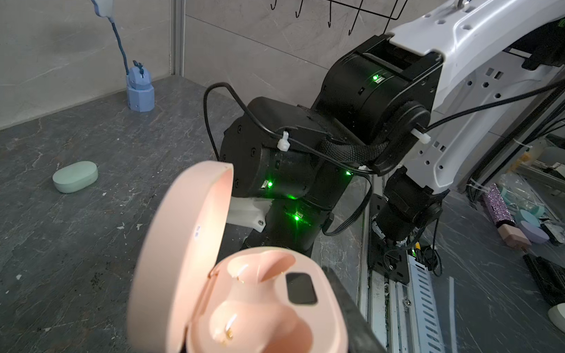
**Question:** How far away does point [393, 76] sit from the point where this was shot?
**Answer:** About 174 millimeters.

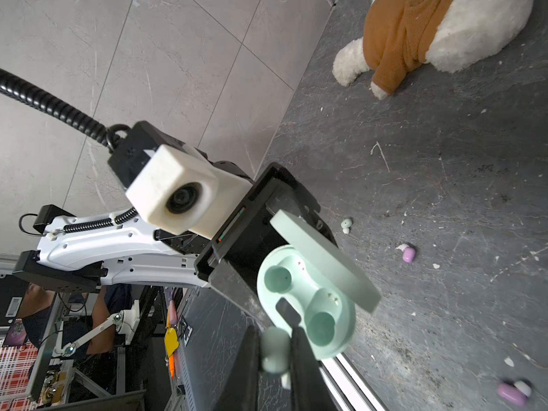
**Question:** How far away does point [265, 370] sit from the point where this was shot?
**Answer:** About 82 millimeters.

